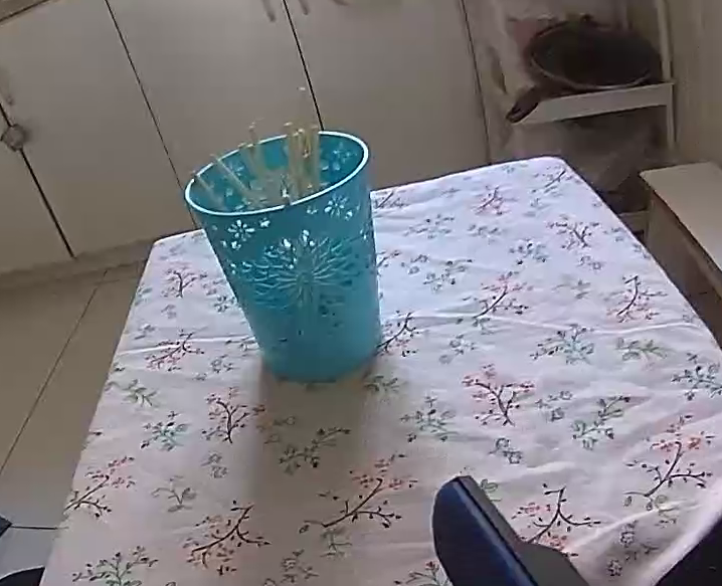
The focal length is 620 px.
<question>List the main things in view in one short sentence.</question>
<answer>A turquoise container of thin sticks stands on a table with a floral cloth, with pale cabinets, a dark pan on a shelf and part of a dark gripper also in view.</answer>
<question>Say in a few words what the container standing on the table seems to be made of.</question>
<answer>Turquoise plastic</answer>
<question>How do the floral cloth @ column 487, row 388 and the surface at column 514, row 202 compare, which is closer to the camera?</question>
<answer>floral cloth @ column 487, row 388</answer>
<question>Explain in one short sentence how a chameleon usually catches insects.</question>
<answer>It shoots out its long, sticky tongue to grab them.</answer>
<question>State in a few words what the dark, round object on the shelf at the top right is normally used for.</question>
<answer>Cooking or frying food</answer>
